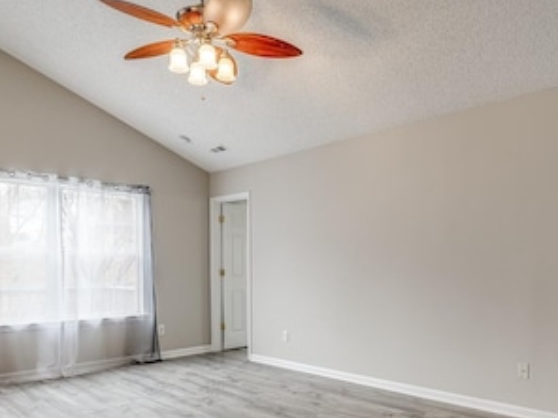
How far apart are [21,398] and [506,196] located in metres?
4.56

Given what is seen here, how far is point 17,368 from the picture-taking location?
16.2ft

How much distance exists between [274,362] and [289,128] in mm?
2699

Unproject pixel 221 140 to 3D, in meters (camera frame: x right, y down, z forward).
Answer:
(-0.58, -0.74, 5.47)

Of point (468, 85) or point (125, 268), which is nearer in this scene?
point (468, 85)

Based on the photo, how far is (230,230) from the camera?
21.7ft

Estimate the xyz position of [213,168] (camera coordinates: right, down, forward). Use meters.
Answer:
(-0.78, -0.48, 6.33)

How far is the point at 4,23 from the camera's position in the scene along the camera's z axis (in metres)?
4.81

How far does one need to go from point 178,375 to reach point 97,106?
3.20 m

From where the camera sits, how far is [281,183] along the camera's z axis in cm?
535

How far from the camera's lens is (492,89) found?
3.34 m

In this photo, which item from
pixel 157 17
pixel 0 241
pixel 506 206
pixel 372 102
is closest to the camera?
pixel 157 17

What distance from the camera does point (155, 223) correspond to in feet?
19.7

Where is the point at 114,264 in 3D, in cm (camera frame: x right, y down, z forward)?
(-187, 72, 564)

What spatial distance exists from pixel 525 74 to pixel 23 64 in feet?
16.1

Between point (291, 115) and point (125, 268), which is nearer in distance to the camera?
point (291, 115)

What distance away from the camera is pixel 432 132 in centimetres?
387

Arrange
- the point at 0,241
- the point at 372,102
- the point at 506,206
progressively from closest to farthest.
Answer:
1. the point at 506,206
2. the point at 372,102
3. the point at 0,241

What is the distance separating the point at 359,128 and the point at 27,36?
3.22 metres

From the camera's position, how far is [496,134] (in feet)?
11.2

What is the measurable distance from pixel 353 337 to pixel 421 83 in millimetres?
2453

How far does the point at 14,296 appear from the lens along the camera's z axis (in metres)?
5.00

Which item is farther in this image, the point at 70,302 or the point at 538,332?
the point at 70,302
